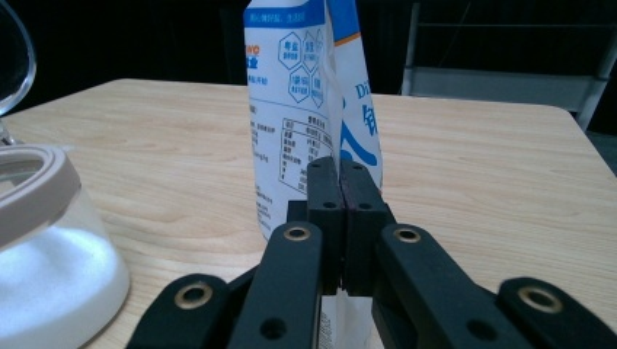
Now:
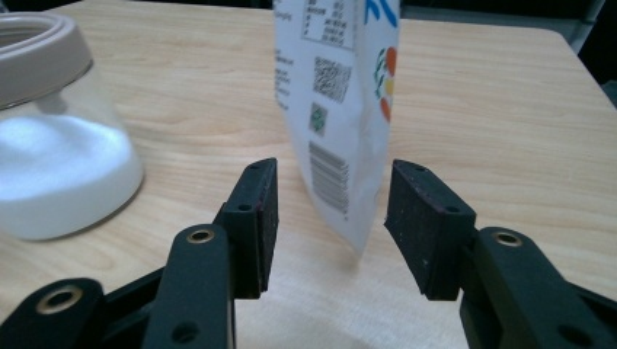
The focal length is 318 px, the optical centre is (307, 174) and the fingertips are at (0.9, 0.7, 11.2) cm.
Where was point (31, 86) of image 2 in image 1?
[23, 227]
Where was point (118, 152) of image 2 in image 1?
[102, 271]
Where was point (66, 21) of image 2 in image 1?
[56, 154]
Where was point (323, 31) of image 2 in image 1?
[299, 180]
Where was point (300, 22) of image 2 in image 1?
[277, 166]
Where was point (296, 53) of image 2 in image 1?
[274, 193]
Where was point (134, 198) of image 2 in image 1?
[114, 320]
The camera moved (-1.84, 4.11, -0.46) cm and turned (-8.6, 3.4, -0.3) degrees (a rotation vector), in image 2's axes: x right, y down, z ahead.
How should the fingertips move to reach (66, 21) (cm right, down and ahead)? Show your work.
Match in image 1: (56, 154)
Lens distortion: small
Corrected for the turn = (56, 154) rotated by (8.6, -3.4, 0.3) degrees = (18, 101)
Parallax in y = 101 - 21 = 80 px
Pixels from centre = 101 - 174 = -73 px
Depth = (focal length * move down - pixels from centre * move ahead) / parallax = (318 * 4.11 - (-73) * (-0.46)) / 80 = (1306.98 - 33.58) / 80 = 1273.4 / 80 = 15.9 cm
Right of the camera: about -12.2 cm
Down from the camera: about -7.8 cm
Offset = (right, down, depth) - fingertips = (-12.2, -7.8, 15.9) - (0.9, 0.7, 11.2) = (-13.1, -8.5, 4.7) cm
Would the fingertips close on that exact spot? no
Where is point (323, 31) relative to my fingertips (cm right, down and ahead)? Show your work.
Match in image 1: (299, 180)
Lens distortion: small
Corrected for the turn = (299, 180) rotated by (8.6, -3.4, 0.3) degrees = (280, 132)
Parallax in y = 132 - 31 = 101 px
Pixels from centre = 132 - 174 = -42 px
Depth = (focal length * move down - pixels from centre * move ahead) / parallax = (318 * 4.11 - (-42) * (-0.46)) / 101 = (1306.98 - 19.32) / 101 = 1287.66 / 101 = 12.7 cm
Right of the camera = (x - centre x) * depth / focal length = (323 - 307) * 12.7 / 318 = 0.6 cm
Down from the camera = (y - centre y) * depth / focal length = (31 - 174) * 12.7 / 318 = -5.7 cm
Offset = (right, down, depth) - fingertips = (0.6, -5.7, 12.7) - (0.9, 0.7, 11.2) = (-0.3, -6.4, 1.5) cm
Would the fingertips close on that exact spot? no
